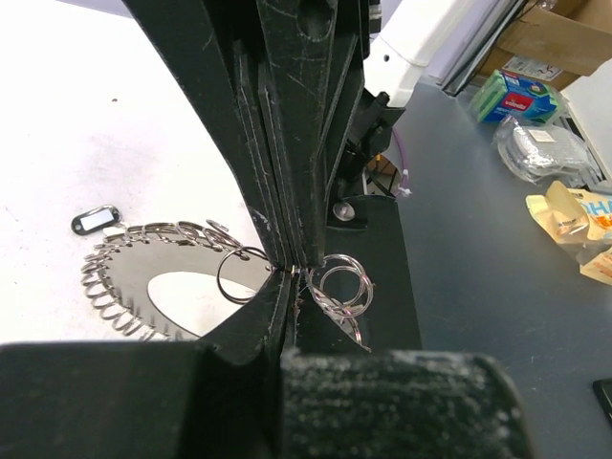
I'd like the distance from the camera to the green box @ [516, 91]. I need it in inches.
25.6 in.

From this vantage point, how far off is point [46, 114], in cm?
46.0 cm.

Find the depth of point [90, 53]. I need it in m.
0.533 m.

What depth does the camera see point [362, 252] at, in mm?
482 mm.

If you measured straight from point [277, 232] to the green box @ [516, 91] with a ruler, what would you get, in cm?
69.5 cm.

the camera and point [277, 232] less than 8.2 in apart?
Yep.

